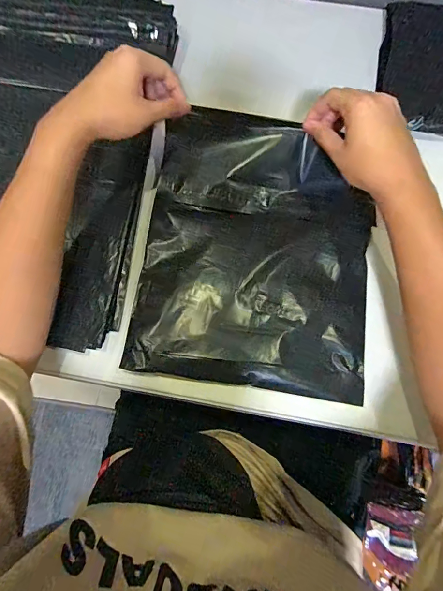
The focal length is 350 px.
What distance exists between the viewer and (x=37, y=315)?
0.37 metres

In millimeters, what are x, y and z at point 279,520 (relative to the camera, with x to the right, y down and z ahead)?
(75, 288, 453)

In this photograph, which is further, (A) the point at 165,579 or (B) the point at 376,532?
(B) the point at 376,532

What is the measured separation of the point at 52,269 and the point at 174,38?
38.2cm

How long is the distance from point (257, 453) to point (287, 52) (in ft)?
1.95

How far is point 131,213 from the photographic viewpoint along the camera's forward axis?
44.9 cm

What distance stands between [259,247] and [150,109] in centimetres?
19.6

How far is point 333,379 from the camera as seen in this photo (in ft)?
1.29

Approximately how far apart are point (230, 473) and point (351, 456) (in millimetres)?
201

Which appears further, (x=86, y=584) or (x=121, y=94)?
(x=121, y=94)

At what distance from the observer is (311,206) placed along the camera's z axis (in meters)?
0.44

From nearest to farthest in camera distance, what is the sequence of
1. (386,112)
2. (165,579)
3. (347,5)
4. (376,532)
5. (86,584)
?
(86,584), (165,579), (386,112), (347,5), (376,532)

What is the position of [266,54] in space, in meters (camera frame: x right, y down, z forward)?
(0.068, -0.362, 0.530)

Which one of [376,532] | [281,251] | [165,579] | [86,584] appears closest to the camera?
[86,584]

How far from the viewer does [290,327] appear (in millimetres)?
401

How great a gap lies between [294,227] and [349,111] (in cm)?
13.4

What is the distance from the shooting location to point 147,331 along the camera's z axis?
0.40 meters

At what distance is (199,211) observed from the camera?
0.44 meters

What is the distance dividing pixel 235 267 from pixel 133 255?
0.13 meters

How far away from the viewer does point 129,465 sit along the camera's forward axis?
1.641ft

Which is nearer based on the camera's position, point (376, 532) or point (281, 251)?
point (281, 251)

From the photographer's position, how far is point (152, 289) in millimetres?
415

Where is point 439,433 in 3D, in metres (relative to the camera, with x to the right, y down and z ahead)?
(0.197, 0.124, 0.319)
